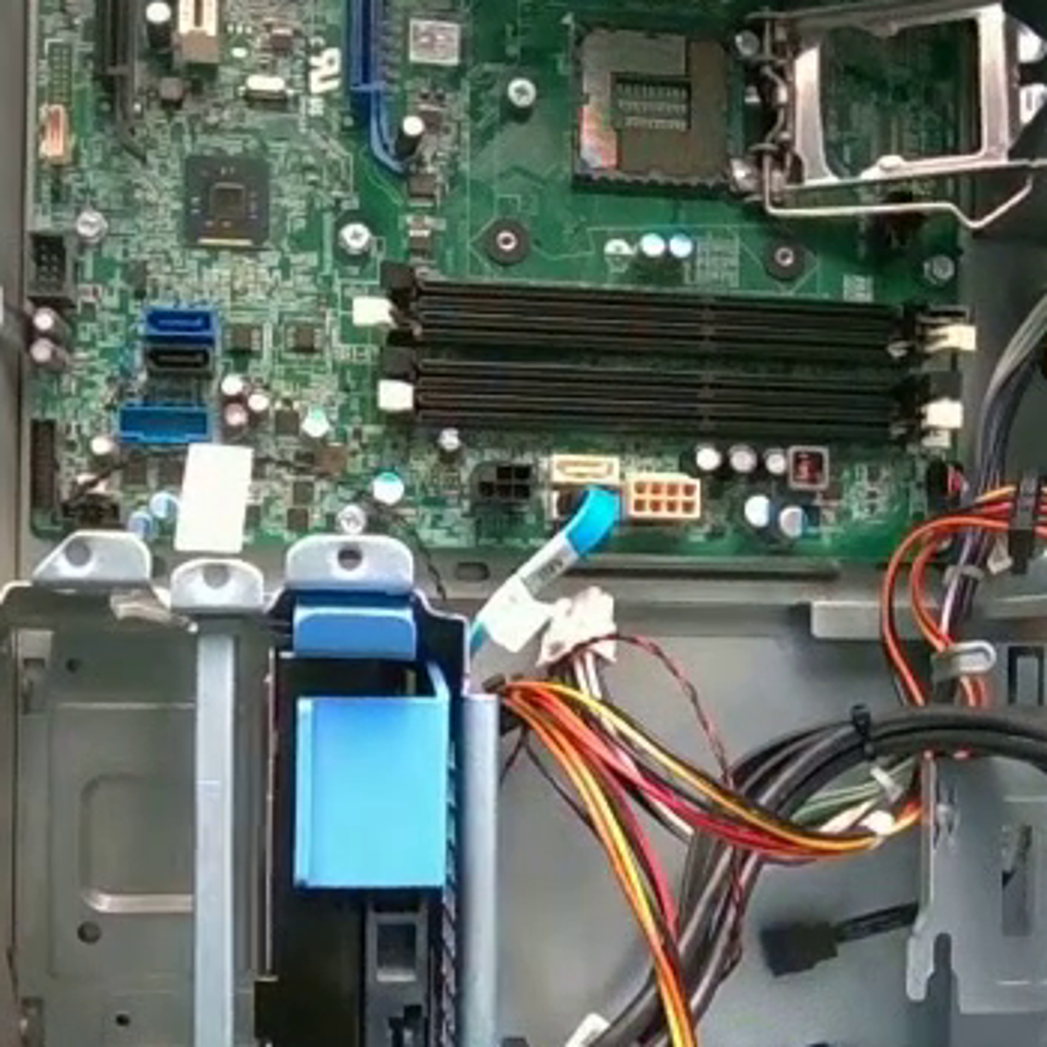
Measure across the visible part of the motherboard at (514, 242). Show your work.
True size ≈ 24.0 cm
Endpoints: (31, 242), (958, 242)
Size in the image = 958 − 31 = 927 px
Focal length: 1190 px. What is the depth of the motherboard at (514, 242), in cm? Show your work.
Distance = focal length × true size / size in the image = 1190 × 24.0 / 927 = 30.8 cm
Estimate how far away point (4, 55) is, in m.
0.273
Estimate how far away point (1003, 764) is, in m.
0.275
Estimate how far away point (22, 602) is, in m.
0.168
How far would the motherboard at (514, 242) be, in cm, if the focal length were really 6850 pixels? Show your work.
Distance = focal length × true size / size in the image = 6850 × 24.0 / 927 = 177.3 cm
